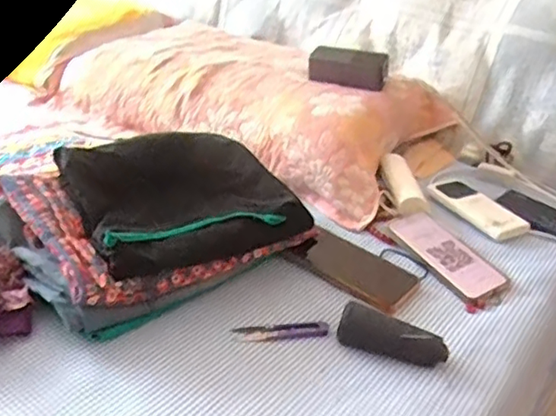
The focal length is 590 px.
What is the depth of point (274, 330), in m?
0.611
